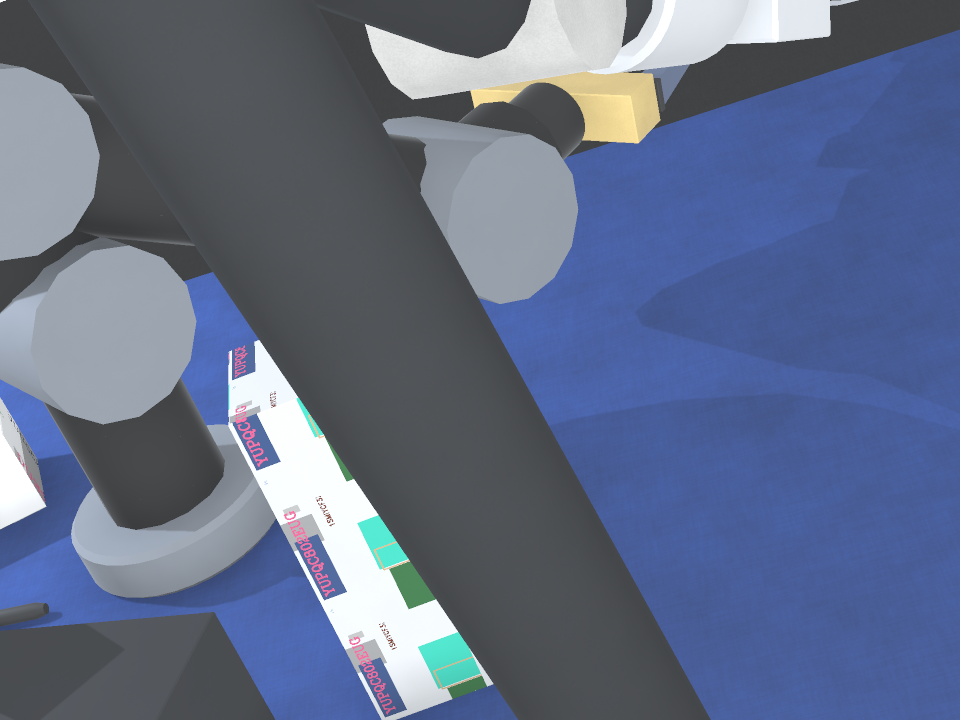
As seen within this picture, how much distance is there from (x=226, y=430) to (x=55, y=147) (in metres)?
0.260

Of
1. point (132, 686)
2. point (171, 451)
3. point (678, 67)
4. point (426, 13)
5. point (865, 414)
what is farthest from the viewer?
point (678, 67)

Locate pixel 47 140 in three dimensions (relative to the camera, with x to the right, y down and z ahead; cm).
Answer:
(-23.6, -12.0, 91.4)

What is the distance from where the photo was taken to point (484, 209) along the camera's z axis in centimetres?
101.0

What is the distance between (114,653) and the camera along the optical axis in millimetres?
848

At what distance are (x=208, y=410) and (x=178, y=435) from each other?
18.9 cm

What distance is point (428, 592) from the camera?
834 mm

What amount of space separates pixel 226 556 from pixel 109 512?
0.083 meters

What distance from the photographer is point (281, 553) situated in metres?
1.034

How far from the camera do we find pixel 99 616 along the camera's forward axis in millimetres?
1045

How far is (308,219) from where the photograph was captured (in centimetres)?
38.6

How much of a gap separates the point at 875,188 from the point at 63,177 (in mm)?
551

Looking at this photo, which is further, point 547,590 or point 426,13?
point 426,13

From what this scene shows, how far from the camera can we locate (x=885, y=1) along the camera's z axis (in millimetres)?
3112

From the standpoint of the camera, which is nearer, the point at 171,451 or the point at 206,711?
the point at 206,711

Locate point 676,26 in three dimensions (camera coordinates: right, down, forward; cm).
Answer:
(8.0, -13.6, 68.3)

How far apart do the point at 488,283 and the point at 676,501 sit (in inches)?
7.22

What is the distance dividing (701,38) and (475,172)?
1.012ft

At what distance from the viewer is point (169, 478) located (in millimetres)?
1029

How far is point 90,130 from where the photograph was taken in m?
0.929

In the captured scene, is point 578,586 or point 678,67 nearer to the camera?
point 578,586

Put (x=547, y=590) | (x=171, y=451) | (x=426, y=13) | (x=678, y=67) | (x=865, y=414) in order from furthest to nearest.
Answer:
(x=678, y=67) → (x=171, y=451) → (x=865, y=414) → (x=426, y=13) → (x=547, y=590)

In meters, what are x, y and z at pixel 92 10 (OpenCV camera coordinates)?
(-0.081, -0.073, 0.348)
